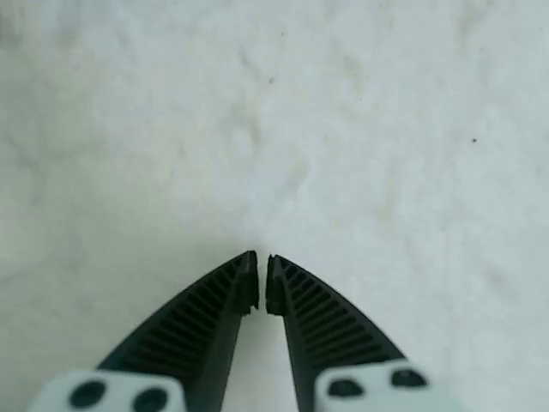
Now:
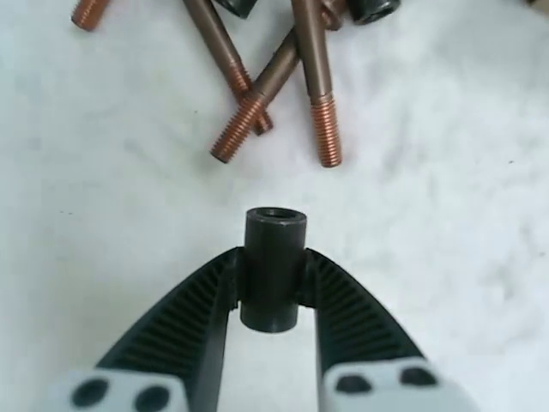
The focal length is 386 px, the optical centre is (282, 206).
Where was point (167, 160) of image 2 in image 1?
out of view
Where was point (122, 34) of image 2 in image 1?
out of view
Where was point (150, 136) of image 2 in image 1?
out of view
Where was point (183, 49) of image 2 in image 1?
out of view
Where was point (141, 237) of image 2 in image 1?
out of view
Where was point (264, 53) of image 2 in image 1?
out of view
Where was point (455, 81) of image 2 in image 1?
out of view
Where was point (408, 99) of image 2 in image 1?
out of view
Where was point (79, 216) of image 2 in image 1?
out of view
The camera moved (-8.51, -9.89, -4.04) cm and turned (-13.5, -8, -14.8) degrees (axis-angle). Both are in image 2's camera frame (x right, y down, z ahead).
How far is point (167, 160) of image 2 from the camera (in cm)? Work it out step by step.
In image 1: out of view, so can't triangulate
Depth ≈ 17.1 cm
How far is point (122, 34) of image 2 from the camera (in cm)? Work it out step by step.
In image 1: out of view, so can't triangulate
Depth ≈ 16.5 cm
